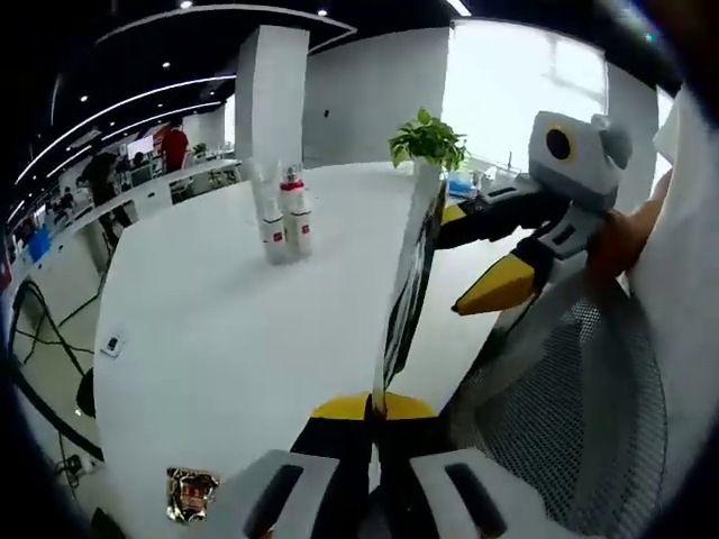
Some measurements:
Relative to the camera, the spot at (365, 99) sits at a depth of 92 in.
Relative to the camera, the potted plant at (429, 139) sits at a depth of 37 in.
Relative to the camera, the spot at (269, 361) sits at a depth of 9 in.
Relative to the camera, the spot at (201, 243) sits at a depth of 18 in.
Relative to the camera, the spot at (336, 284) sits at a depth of 14 in.
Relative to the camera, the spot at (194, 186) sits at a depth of 121 in.
